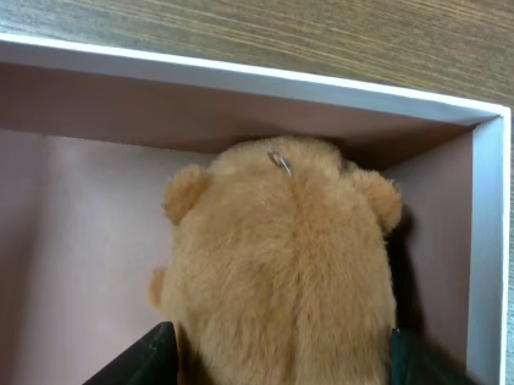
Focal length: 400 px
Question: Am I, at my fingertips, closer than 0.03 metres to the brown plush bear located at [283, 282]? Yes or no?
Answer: yes

